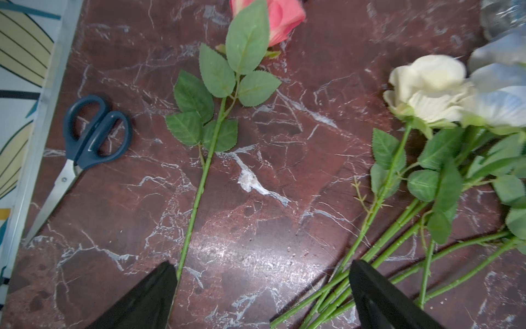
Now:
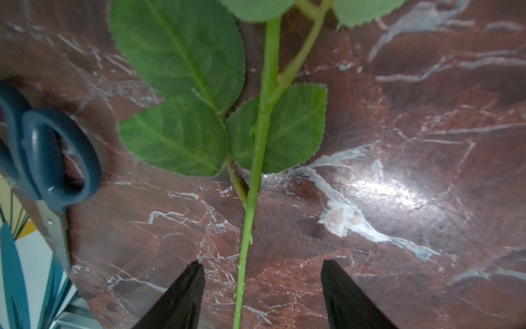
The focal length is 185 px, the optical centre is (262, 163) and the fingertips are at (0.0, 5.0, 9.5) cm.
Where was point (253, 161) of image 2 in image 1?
[211, 144]
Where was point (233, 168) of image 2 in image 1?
[201, 148]
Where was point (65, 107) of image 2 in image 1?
[128, 114]
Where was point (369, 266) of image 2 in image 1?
[263, 212]
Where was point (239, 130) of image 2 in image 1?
[207, 130]
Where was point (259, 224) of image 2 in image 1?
[208, 184]
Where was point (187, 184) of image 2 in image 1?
[174, 158]
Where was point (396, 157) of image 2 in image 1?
[264, 150]
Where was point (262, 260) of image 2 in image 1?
[206, 213]
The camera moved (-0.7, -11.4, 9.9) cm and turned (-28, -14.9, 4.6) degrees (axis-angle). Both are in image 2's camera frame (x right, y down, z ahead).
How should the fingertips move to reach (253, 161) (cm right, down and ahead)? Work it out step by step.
In image 1: (211, 144)
Lens distortion: small
Without the rotation = (211, 144) rotated by (28, 14.9, -4.6) degrees = (251, 45)
Disparity in y = 45 − 161 = -116 px
Pixels from centre = 45 − 163 = -118 px
Depth = (focal length × move down − pixels from centre × move ahead) ÷ disparity = (185 × (-11.4) − (-118) × 9.9) ÷ (-116) = (-2109 − (-1168.2)) ÷ (-116) = -940.8 ÷ (-116) = 8.1 cm
Right of the camera = (x − centre x) × depth ÷ focal length = (253 − 262) × 8.1 ÷ 185 = -0.4 cm
Down from the camera = (y − centre y) × depth ÷ focal length = (161 − 163) × 8.1 ÷ 185 = -0.1 cm
From the fingertips = (right, down, depth) − fingertips = (-0.4, -0.1, 8.1) − (0.0, 5.0, 9.5) = (-0.4, -5.1, -1.4) cm
Between the fingers? no
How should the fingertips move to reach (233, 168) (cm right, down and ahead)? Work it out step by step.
In image 1: (201, 148)
Lens distortion: small
Without the rotation = (201, 148) rotated by (28, 14.9, -4.6) degrees = (241, 52)
Disparity in y = 52 − 168 = -116 px
Pixels from centre = 52 − 163 = -111 px
Depth = (focal length × move down − pixels from centre × move ahead) ÷ disparity = (185 × (-11.4) − (-111) × 9.9) ÷ (-116) = (-2109 − (-1098.9)) ÷ (-116) = -1010.1 ÷ (-116) = 8.7 cm
Right of the camera = (x − centre x) × depth ÷ focal length = (233 − 262) × 8.7 ÷ 185 = -1.4 cm
Down from the camera = (y − centre y) × depth ÷ focal length = (168 − 163) × 8.7 ÷ 185 = 0.2 cm
From the fingertips = (right, down, depth) − fingertips = (-1.4, 0.2, 8.7) − (0.0, 5.0, 9.5) = (-1.4, -4.8, -0.8) cm
Between the fingers? no
